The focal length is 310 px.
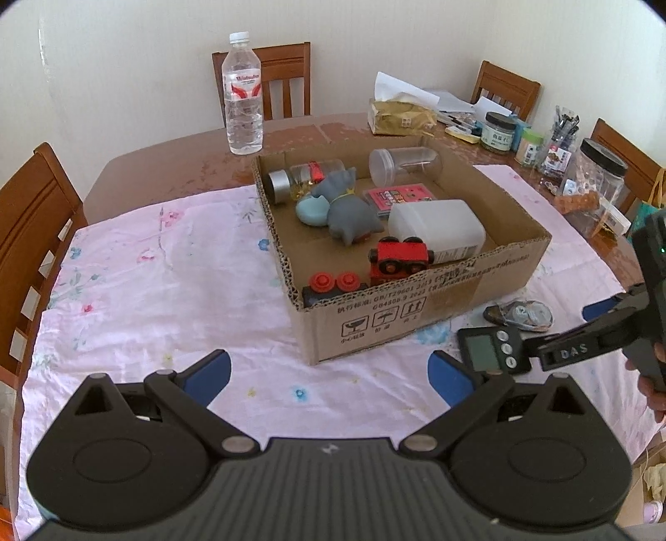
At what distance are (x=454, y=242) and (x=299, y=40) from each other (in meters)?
1.185

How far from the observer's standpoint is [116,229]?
350 millimetres

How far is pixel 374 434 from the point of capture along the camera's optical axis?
0.666ft

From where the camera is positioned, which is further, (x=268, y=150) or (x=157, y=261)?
(x=268, y=150)

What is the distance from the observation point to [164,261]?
310 mm

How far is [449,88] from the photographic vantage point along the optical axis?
1296 mm

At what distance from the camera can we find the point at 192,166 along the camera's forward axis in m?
0.478

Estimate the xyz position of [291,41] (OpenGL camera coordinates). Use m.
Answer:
(-0.148, 0.950, -0.965)

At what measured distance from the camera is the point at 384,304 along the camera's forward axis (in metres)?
0.208

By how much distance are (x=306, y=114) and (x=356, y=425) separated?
1.243m

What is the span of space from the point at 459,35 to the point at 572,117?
43.77 inches

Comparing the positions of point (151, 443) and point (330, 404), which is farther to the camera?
point (330, 404)

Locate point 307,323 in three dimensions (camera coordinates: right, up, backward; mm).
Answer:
(-13, -28, -193)

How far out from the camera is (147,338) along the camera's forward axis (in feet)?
0.801

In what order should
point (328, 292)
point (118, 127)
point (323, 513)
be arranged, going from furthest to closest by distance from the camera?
1. point (118, 127)
2. point (328, 292)
3. point (323, 513)

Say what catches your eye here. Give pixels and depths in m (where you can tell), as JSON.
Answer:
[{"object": "black digital timer", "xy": [491, 352], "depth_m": 0.238}, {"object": "white plastic bottle", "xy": [437, 229], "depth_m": 0.270}, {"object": "pink card box", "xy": [396, 195], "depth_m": 0.366}, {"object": "cardboard box", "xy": [416, 320], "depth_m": 0.244}, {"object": "red toy train", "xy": [397, 258], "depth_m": 0.239}, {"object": "water bottle", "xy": [242, 96]}]

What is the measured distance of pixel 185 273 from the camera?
29.9cm

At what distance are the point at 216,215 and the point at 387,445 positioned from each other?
1.189ft
